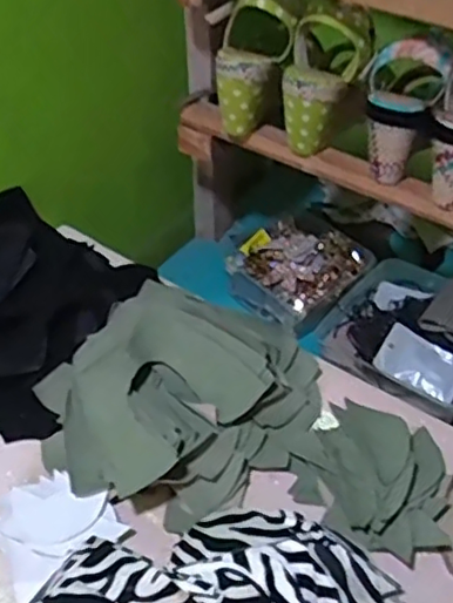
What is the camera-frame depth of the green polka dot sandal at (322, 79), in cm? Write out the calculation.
Edges: (345, 4), (301, 157)
Real size across the line of sight ≈ 16.8 cm
Size in the image = sqrt((345 - 301)^2 + (157 - 4)^2) = 159 px
Focal length ≈ 720 px
Depth = focal length * real size / size in the image = 720 * 16.8 / 159 = 76.1 cm
